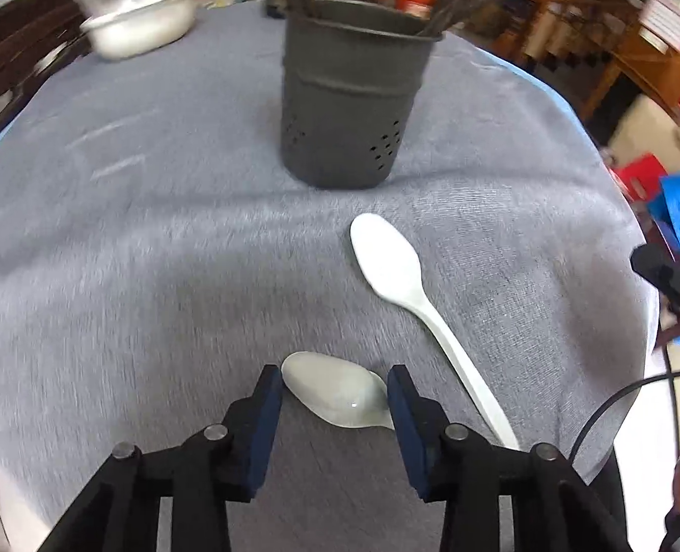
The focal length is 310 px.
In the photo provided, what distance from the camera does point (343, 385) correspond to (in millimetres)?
117

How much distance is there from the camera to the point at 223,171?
0.175m

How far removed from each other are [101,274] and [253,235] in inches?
3.46

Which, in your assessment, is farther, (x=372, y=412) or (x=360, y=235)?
(x=360, y=235)

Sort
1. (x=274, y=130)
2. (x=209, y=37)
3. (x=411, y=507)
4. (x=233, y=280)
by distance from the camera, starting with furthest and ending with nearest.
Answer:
1. (x=209, y=37)
2. (x=274, y=130)
3. (x=233, y=280)
4. (x=411, y=507)

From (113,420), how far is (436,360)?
0.151 meters

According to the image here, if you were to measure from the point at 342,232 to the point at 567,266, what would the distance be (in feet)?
0.552

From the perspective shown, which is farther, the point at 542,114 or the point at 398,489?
the point at 542,114

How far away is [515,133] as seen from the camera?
0.875ft

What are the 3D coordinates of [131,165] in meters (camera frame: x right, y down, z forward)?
(-0.142, -0.079, 0.171)

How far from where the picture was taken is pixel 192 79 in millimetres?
237

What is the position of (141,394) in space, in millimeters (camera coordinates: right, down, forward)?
(-86, 51, 109)

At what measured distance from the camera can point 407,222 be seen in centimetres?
17.3

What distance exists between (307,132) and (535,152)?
0.829 feet

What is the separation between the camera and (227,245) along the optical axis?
0.150 metres

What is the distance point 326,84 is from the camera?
0.107 m

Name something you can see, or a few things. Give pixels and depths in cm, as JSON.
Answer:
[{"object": "dark utensil holder", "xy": [350, 98], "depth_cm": 11.3}, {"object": "longer spoon", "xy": [396, 271], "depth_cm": 15.0}]

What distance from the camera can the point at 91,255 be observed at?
135 mm
